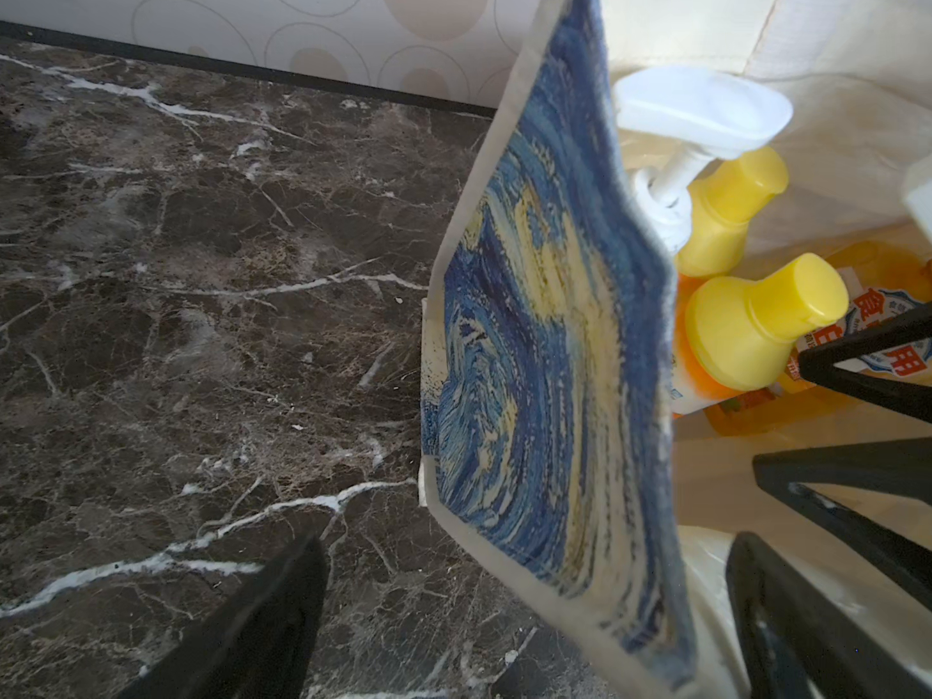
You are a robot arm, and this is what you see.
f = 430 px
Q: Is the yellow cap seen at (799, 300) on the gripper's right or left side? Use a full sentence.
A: To center on the yellow cap seen at (799, 300), the arm must translate right.
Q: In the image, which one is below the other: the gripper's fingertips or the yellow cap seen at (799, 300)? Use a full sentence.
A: In the image, the gripper's fingertips are below the yellow cap seen at (799, 300).
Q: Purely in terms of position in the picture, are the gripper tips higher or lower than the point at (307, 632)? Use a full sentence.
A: The gripper tips are higher in the picture.
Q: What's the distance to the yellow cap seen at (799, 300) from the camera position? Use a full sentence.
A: The yellow cap seen at (799, 300) sits 16.1 cm from the camera.
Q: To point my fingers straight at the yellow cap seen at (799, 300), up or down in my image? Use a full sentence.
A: Judging by the wrist camera, the tool tip reaches alignment with the yellow cap seen at (799, 300) by moving up.
